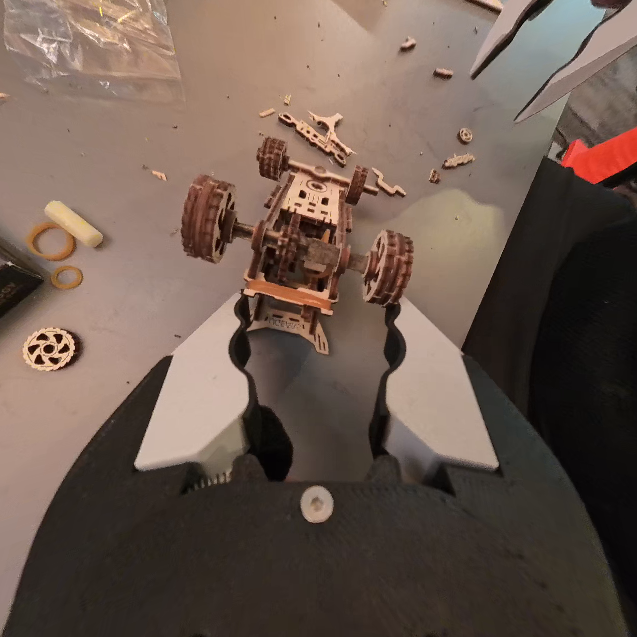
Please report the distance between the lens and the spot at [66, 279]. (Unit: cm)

~14.4 cm

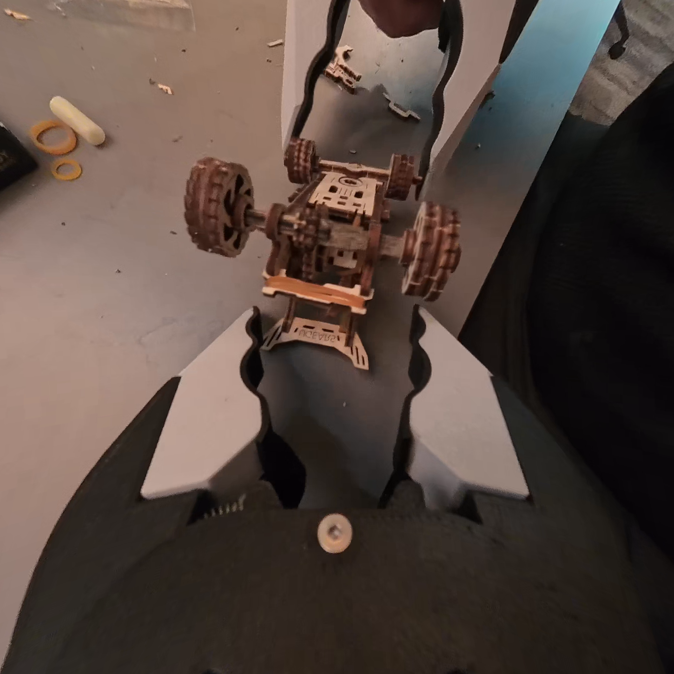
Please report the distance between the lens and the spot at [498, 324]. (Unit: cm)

~18.3 cm

